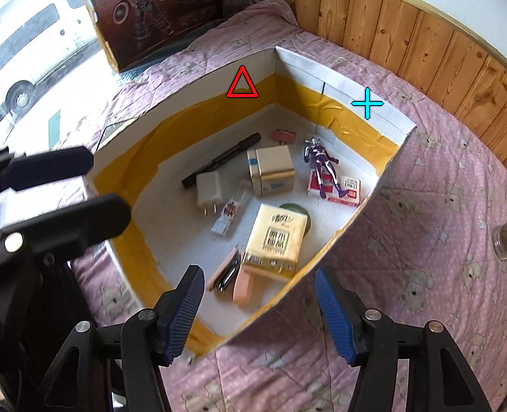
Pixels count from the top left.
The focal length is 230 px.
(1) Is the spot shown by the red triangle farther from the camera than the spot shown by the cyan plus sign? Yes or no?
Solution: Yes
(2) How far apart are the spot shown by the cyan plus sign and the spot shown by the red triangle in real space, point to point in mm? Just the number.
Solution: 166
